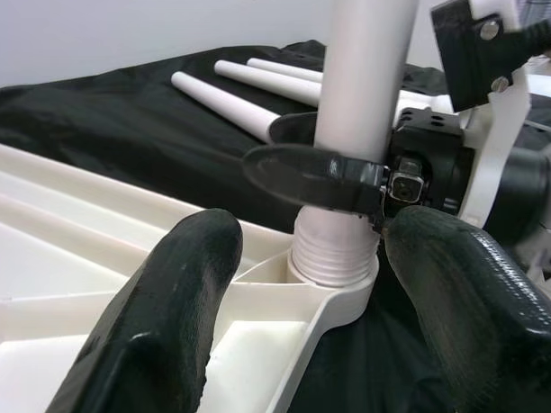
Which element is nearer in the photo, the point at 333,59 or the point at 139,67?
the point at 333,59

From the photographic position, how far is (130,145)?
37.5cm

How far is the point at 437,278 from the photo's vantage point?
2.93 inches

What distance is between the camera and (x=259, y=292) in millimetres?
194

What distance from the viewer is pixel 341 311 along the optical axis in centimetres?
20.4

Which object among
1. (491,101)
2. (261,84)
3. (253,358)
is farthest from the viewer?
(261,84)

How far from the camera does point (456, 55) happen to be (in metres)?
0.128

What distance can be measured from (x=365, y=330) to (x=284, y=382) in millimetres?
75

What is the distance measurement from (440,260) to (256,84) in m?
0.533

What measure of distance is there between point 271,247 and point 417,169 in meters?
0.111

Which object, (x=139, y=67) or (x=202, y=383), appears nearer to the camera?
(x=202, y=383)

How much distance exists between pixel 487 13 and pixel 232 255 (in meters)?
0.115

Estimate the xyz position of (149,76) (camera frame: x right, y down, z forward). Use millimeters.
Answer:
(-205, -214, 601)

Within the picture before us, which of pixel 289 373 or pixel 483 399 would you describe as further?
pixel 289 373

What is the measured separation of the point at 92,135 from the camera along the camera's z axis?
39.7 centimetres

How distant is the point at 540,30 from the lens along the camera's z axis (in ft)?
0.386

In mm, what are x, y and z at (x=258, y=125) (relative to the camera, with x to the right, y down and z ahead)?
(-17, -87, 390)

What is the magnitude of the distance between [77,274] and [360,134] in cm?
20.5

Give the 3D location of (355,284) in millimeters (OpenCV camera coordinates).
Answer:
(44, 43, 200)

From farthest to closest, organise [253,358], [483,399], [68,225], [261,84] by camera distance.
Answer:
[261,84] > [68,225] > [253,358] > [483,399]

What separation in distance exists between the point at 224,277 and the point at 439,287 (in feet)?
0.158

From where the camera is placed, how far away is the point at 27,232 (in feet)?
0.926

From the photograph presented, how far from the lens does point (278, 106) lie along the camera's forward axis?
517mm
